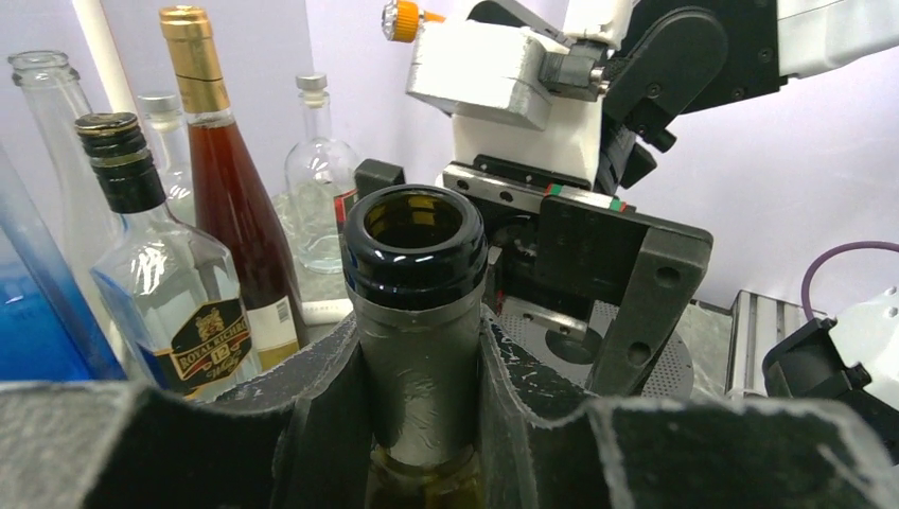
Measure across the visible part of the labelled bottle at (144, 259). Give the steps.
Real size ≈ 6.5 cm
Edges: (98, 286), (196, 230)
Apparent size = √((196 - 98)² + (286 - 230)²) = 113 px
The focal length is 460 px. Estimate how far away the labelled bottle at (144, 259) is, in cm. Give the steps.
Depth = focal length × real size / apparent size = 460 × 6.5 / 113 = 26.5 cm
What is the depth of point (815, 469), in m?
0.03
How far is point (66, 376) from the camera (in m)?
0.27
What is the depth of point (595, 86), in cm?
14.0
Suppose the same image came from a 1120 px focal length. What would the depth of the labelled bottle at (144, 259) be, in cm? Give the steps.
Depth = focal length × real size / apparent size = 1120 × 6.5 / 113 = 64.4 cm
